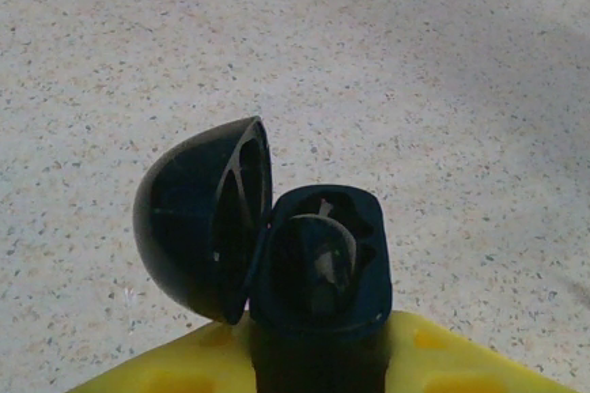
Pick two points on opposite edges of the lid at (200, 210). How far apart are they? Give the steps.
Real span ≈ 3.0 cm
Opposite edges: (177, 301), (223, 125)
Apparent span = √((223 - 177)² + (301 - 125)²) = 182 px
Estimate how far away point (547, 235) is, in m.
0.315
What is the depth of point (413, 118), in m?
0.355
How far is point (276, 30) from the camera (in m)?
0.383
